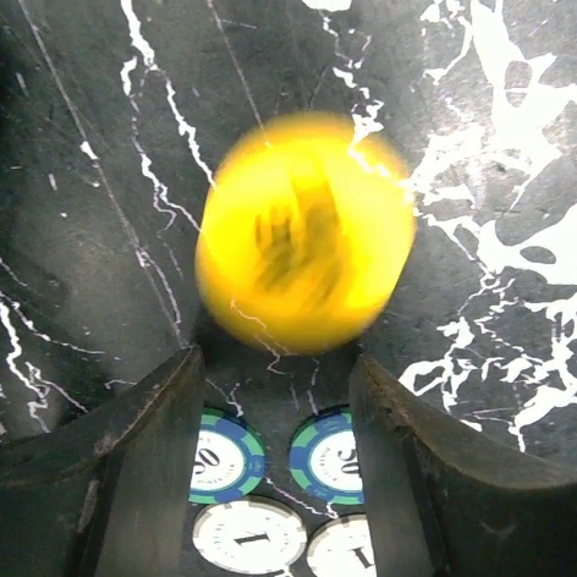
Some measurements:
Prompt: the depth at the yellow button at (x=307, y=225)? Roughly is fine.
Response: 0.12 m.

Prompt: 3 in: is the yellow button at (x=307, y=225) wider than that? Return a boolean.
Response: False

